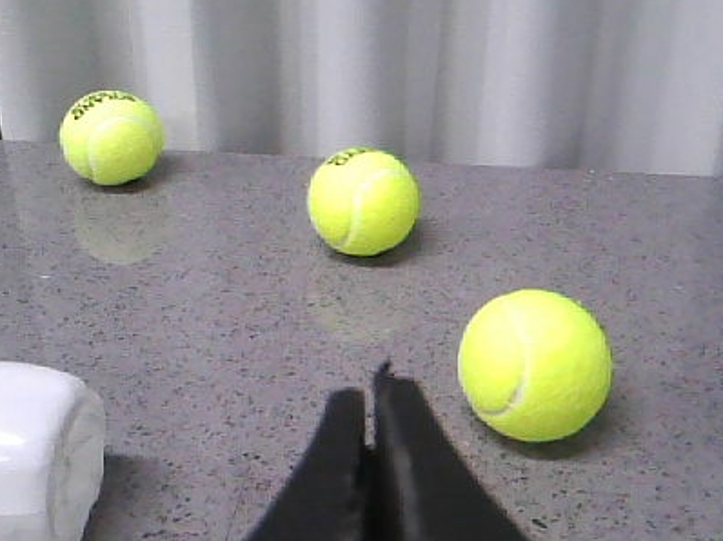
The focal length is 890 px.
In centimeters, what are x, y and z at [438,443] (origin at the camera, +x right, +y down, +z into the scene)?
(0.8, 1.8, 9.7)

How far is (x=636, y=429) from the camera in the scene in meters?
0.419

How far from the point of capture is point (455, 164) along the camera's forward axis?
713mm

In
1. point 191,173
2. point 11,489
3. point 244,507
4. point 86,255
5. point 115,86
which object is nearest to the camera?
point 11,489

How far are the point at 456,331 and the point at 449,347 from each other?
1.6 cm

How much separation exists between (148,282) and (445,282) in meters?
0.175

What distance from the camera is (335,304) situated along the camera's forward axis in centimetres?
50.6

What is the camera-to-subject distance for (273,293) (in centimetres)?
51.5

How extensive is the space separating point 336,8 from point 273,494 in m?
0.386

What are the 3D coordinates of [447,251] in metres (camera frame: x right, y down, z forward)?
(0.054, -0.012, 0.564)

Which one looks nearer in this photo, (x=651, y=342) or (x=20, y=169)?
(x=651, y=342)

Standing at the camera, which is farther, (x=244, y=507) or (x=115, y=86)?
(x=115, y=86)

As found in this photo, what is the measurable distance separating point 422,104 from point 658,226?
20.6 centimetres

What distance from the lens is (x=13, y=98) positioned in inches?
27.51

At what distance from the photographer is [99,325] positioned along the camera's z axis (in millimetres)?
485

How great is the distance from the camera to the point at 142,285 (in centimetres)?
52.0

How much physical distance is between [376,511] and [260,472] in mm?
308

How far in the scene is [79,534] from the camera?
34.8 cm

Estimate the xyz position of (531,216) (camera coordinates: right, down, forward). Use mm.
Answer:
(115, -36, 607)

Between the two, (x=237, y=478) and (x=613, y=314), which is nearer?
(x=237, y=478)

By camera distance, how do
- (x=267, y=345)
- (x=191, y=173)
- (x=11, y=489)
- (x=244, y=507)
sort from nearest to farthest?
(x=11, y=489) < (x=244, y=507) < (x=267, y=345) < (x=191, y=173)

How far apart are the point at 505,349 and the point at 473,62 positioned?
345 millimetres

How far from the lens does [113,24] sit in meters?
0.685
